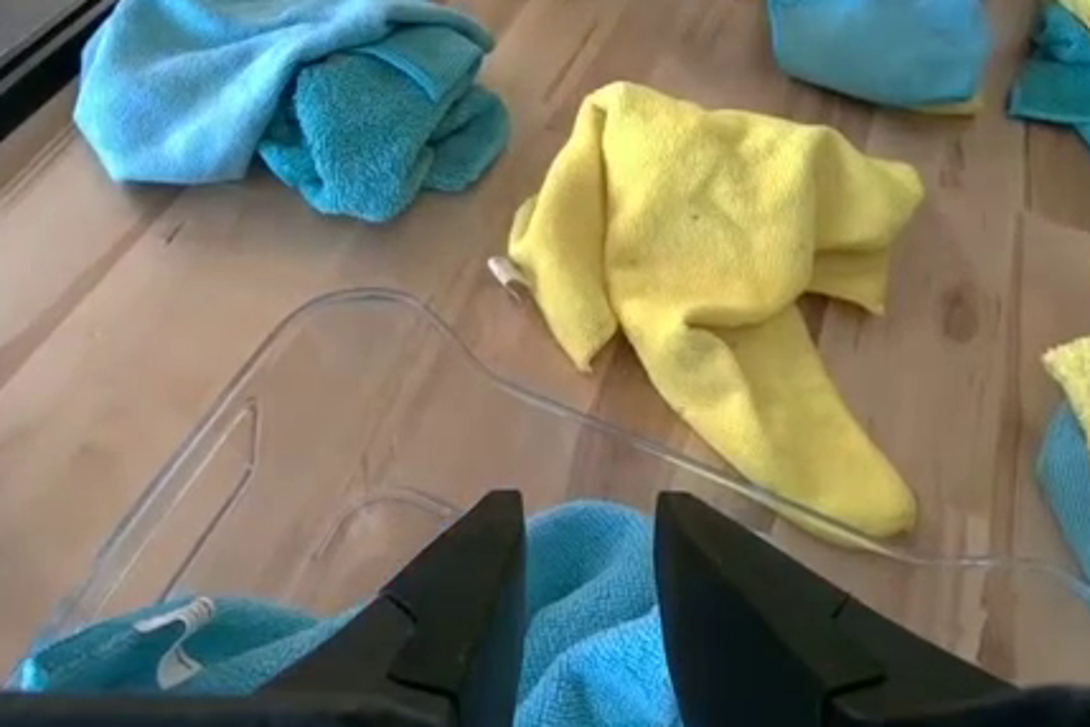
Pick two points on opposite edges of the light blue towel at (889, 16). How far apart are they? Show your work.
Real span ≈ 12.2 cm
Opposite edges: (771, 16), (984, 16)
Span in pixels = 984 − 771 = 213 px
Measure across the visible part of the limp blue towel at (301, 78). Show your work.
Real span ≈ 18.6 cm
Opposite edges: (81, 83), (473, 75)
Span in pixels = √((473 − 81)² + (83 − 75)²) = 392 px
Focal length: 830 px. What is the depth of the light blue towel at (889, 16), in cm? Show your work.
Depth = focal length × real span / span in pixels = 830 × 12.2 / 213 = 47.5 cm
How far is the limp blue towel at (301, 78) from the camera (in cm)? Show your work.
Depth = focal length × real span / span in pixels = 830 × 18.6 / 392 = 39.4 cm
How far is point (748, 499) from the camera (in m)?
0.344
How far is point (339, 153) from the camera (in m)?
0.366
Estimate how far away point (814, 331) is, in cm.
39.7
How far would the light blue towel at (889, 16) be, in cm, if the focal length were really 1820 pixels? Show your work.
Depth = focal length × real span / span in pixels = 1820 × 12.2 / 213 = 104.2 cm
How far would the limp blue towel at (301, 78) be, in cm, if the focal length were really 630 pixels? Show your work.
Depth = focal length × real span / span in pixels = 630 × 18.6 / 392 = 29.9 cm
